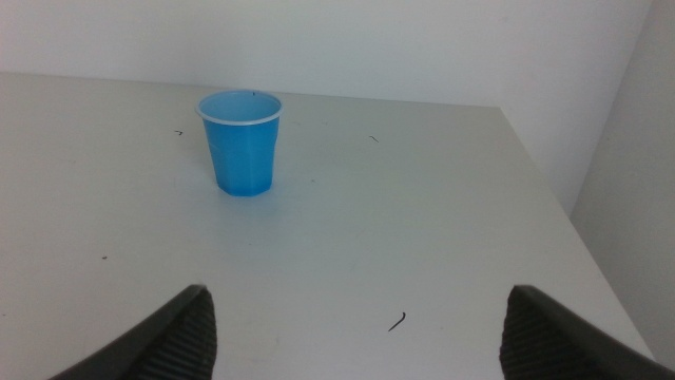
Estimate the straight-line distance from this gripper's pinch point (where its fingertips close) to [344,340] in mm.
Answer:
191

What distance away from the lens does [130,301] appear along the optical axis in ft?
1.033

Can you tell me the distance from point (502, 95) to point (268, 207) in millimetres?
380

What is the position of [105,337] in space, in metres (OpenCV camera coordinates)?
(-0.140, 0.089, 0.290)

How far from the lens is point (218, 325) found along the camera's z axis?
30.3 cm

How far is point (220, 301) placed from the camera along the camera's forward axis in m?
0.320

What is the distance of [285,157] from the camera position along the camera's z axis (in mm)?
488

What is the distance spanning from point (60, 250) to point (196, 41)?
1.126 feet

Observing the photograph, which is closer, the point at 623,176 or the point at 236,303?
the point at 236,303

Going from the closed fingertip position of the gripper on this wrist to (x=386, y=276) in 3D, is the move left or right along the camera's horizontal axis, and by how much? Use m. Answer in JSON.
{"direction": "right", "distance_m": 0.029}

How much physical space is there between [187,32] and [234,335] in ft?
1.412

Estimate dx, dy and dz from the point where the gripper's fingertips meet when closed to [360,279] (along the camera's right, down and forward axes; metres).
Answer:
(0.010, 0.034, 0.228)

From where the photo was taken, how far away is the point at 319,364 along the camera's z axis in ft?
0.929

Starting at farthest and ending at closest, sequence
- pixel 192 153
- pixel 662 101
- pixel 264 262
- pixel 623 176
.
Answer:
pixel 623 176, pixel 662 101, pixel 192 153, pixel 264 262

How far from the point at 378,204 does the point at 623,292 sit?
374mm

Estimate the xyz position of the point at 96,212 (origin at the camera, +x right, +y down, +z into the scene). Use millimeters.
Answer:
(-195, 19, 389)

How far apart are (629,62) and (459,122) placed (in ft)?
0.749

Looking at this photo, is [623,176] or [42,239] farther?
[623,176]

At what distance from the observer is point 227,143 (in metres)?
0.384

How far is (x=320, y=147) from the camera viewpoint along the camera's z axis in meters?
0.514

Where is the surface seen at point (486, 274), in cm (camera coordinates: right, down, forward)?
(11.2, 6.5, 36.0)

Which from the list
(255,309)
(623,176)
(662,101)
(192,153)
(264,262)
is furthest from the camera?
(623,176)

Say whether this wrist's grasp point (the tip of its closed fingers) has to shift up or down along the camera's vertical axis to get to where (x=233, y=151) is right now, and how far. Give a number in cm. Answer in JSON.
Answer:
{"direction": "up", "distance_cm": 6.2}

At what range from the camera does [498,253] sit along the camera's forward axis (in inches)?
15.11

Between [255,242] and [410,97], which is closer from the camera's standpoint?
[255,242]

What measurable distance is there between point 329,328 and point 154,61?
0.461m

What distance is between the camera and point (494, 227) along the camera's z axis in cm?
41.4
